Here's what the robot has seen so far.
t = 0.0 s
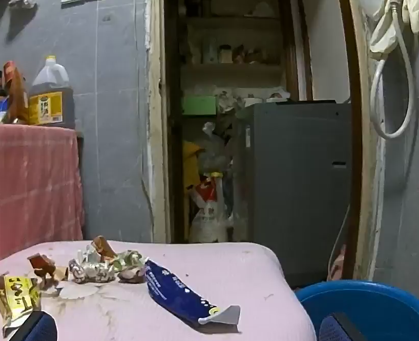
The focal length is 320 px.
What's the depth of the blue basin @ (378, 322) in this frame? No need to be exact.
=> 49cm
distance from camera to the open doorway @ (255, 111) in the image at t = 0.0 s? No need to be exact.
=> 130cm
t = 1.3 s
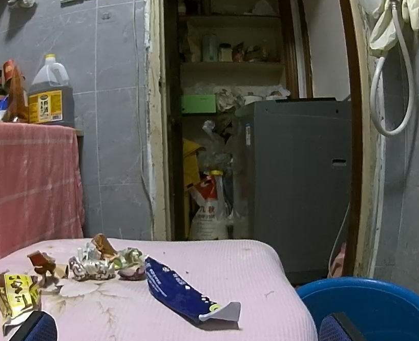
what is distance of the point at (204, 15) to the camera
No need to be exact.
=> 211cm
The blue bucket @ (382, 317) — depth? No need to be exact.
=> 49cm
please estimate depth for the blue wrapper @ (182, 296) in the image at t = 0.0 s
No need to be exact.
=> 32cm
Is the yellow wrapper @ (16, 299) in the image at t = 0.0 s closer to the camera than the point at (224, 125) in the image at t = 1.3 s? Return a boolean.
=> true
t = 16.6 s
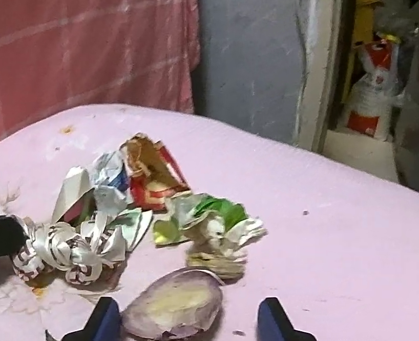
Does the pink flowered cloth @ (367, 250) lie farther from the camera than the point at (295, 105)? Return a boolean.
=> false
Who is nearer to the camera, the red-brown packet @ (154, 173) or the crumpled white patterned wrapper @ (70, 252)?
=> the crumpled white patterned wrapper
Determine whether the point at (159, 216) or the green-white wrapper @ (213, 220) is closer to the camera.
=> the green-white wrapper @ (213, 220)
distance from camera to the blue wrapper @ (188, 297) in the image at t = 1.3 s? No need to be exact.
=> 31cm
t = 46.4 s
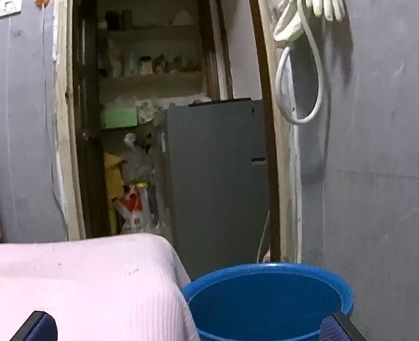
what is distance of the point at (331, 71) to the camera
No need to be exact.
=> 93cm
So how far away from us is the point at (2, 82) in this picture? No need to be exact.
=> 82cm
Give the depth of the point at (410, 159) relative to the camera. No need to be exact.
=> 64cm
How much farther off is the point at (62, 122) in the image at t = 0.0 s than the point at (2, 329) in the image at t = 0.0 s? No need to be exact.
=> 60cm
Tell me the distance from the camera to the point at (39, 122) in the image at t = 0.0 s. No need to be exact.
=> 83cm
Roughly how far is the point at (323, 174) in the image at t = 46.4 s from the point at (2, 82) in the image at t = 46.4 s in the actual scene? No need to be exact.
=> 110cm
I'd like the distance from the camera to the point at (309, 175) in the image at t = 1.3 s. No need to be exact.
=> 133cm
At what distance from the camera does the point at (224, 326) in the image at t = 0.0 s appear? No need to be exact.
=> 27cm
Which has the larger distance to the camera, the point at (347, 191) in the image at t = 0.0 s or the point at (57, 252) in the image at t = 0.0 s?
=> the point at (347, 191) in the image at t = 0.0 s
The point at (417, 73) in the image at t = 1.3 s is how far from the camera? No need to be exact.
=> 83cm
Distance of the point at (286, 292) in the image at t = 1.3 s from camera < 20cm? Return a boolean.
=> false
